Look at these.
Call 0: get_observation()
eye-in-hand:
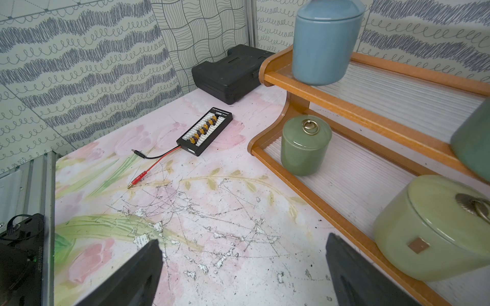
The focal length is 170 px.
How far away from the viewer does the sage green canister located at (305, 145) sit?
25.5 cm

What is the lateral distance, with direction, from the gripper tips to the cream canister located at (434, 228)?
right by 17.6 cm

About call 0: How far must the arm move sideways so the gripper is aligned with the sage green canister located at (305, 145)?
right by 9.1 cm

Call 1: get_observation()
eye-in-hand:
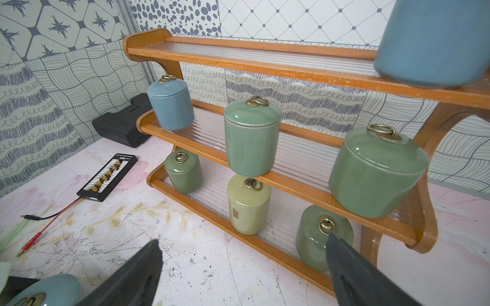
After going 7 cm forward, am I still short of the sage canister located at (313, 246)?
yep

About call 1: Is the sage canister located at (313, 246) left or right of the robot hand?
right

